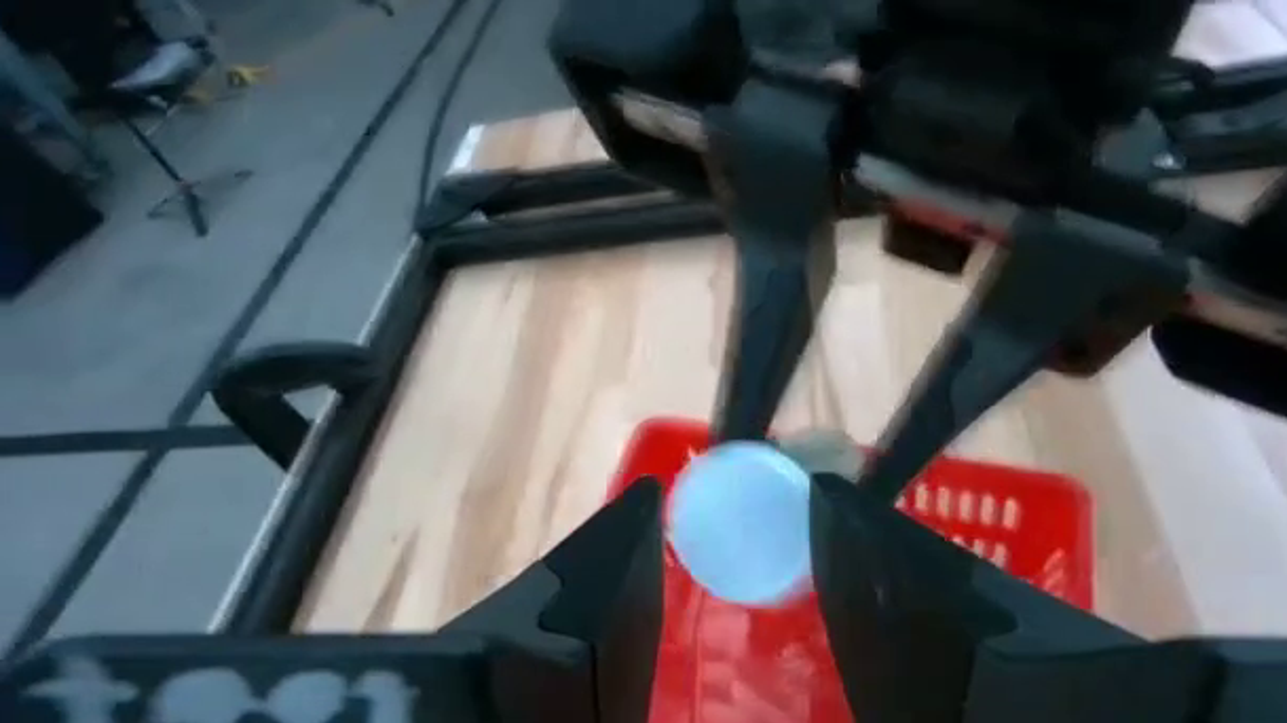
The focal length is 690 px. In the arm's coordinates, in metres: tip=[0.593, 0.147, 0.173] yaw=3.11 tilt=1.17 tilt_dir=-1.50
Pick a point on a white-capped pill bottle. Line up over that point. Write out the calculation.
White-capped pill bottle: pixel (740, 521)
Where the gripper would land: (742, 507)
Error right in the image ≈ 0.000 m
Error up in the image ≈ -0.007 m
Image right, in the arm's axes = (cos(yaw), sin(yaw)) = (cos(3.11), sin(3.11)) = (-1.000, 0.032)
Image up, in the arm's axes = (-sin(yaw), cos(yaw)) = (-0.032, -1.000)
Move = error right · image right + error up · image up = 0.000 · (-1.000, 0.032) + (-0.007) · (-0.032, -1.000) = (0.000, 0.007) m
Target = tip + move = (0.593, 0.147) + (0.000, 0.007) = (0.593, 0.154) m
Distance to move = √(0.000² + 0.007²) = 0.007 m
Lined up already (within 0.02 m)? 0.007 < 0.02, so yes
